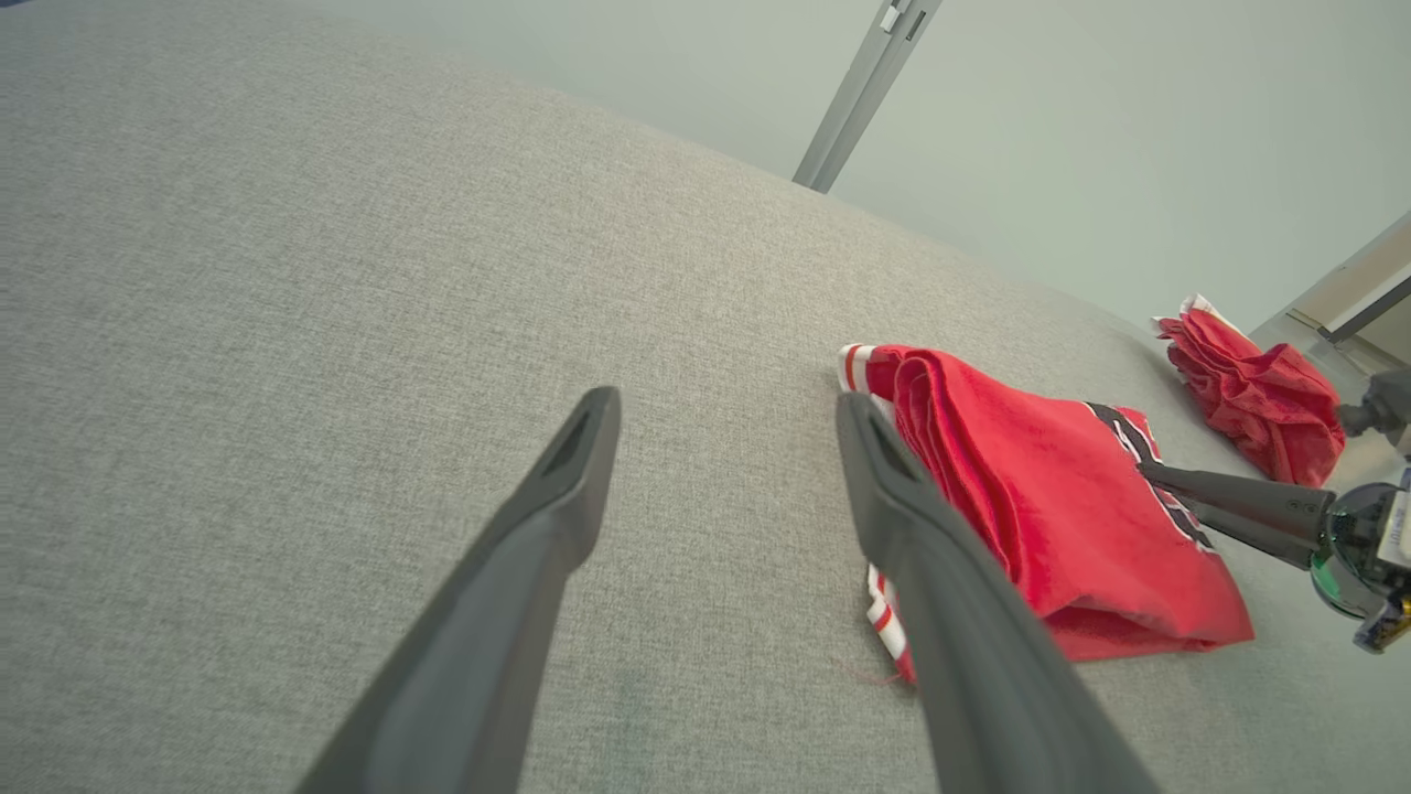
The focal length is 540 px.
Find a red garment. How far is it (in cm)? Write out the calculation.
Pixel: (1266, 398)
Opposite edges: (1216, 429), (1288, 345)
Size in the image = sqrt((1288 - 1216)^2 + (429 - 345)^2) = 111 px
Real size ≈ 8.5 cm
Depth = focal length * real size / size in the image = 540 * 8.5 / 111 = 41.4 cm
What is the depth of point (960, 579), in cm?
6.8
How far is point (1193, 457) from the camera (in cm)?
39.3
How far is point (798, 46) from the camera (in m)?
0.649
